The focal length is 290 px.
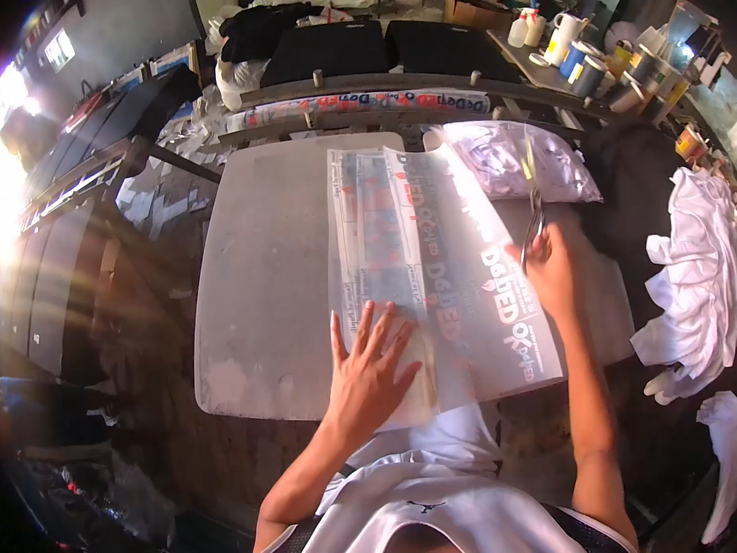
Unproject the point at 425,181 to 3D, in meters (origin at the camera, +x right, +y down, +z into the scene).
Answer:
(0.108, -0.183, 0.518)

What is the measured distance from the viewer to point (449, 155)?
20.66 inches

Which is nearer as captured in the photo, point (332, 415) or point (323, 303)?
point (332, 415)

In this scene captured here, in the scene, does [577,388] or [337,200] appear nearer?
[577,388]

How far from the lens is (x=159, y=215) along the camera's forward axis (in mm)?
1432

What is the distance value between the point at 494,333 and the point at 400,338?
151 millimetres

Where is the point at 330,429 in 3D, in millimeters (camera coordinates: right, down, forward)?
(-50, 188, 313)

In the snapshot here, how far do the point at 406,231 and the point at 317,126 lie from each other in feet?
1.13

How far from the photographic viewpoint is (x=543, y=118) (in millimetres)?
1250

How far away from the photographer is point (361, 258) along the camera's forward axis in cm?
46.1

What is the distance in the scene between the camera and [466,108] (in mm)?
590

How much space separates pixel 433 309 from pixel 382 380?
0.14 meters

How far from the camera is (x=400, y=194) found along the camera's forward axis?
49.5 cm

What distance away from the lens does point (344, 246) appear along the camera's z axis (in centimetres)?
47.0

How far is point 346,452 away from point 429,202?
42.9 cm

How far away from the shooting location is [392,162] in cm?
51.3

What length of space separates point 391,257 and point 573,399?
36.9 centimetres

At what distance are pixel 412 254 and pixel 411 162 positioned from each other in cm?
20.5

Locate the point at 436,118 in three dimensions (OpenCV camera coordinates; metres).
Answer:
(0.156, -0.378, 0.595)

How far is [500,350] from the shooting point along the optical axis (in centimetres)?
39.1
